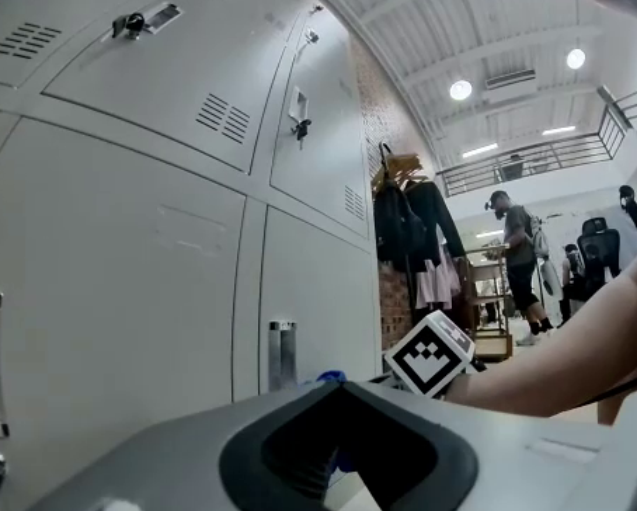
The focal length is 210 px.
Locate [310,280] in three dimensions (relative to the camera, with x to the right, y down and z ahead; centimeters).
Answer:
(-1.2, 3.7, 32.1)

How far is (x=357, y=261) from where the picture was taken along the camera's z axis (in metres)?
0.433

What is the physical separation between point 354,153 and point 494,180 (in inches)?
190.04

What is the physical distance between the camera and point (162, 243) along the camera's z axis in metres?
0.182

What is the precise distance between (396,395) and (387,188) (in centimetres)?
120.8

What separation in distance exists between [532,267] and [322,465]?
2.070m

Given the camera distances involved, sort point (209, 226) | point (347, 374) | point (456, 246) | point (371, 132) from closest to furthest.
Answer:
point (209, 226), point (347, 374), point (456, 246), point (371, 132)

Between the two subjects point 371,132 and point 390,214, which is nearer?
point 390,214

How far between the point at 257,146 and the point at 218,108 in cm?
7.8

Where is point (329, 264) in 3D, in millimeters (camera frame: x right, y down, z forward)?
(18, 15, 364)

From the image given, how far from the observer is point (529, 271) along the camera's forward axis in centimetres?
124.2

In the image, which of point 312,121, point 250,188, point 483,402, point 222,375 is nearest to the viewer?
point 483,402

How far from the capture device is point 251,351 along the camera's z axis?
0.720 feet

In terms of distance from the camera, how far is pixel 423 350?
0.583 ft

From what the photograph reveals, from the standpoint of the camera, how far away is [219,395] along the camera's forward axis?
0.180 metres

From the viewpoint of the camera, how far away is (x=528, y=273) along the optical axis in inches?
49.23

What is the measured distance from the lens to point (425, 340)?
0.591ft

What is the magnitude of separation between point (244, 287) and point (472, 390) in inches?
10.18

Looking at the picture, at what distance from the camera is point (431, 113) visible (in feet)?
12.527

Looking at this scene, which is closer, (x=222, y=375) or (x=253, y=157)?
(x=222, y=375)

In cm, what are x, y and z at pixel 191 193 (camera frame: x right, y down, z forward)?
(-13.8, -7.0, 21.5)

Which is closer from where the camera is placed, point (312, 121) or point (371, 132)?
point (312, 121)

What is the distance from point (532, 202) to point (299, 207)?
4.855 m
